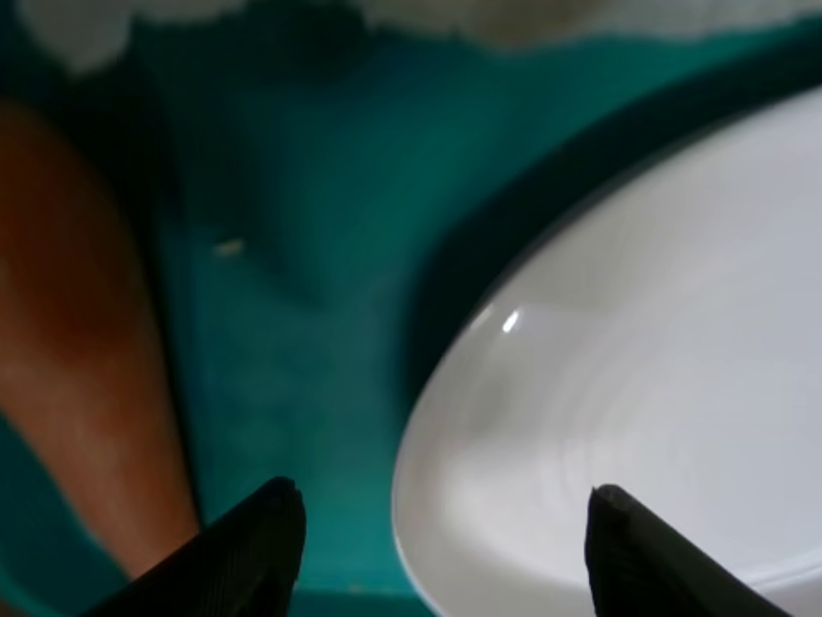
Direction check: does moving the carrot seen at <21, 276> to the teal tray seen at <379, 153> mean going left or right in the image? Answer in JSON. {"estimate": "right"}
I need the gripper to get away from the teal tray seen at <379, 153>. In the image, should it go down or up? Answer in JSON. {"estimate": "down"}
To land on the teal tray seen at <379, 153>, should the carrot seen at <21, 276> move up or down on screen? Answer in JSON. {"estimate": "up"}
